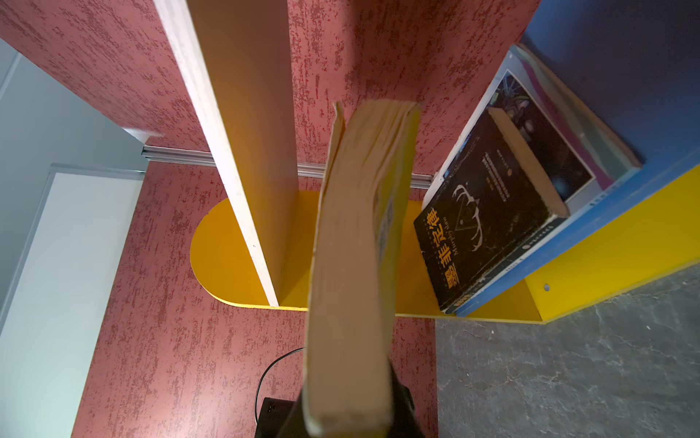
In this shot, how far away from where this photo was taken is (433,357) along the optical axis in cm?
73.5

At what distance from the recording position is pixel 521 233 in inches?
8.54

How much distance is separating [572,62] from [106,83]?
30.64 inches

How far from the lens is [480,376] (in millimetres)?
503

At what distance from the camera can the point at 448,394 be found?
0.613 meters

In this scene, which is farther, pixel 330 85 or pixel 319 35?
pixel 330 85

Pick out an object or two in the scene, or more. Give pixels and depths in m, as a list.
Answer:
- white book (549, 125): 0.216 m
- black book (489, 212): 0.261 m
- blue bottom board (618, 203): 0.166 m

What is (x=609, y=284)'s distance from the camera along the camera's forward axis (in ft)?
0.924

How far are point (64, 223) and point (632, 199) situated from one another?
117.8 centimetres

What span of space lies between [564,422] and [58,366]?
3.627 feet

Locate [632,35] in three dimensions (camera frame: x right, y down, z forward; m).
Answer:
(0.193, -0.112, 0.165)

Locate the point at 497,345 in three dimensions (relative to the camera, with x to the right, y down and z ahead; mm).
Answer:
(286, 233, 463)

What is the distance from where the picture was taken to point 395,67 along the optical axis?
0.442 metres

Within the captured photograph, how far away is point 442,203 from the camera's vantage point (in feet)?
1.184

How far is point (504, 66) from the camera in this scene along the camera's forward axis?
0.275 meters

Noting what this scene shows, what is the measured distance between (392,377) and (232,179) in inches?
5.24

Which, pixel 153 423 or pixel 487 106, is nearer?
pixel 487 106

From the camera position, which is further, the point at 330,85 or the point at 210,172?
the point at 210,172
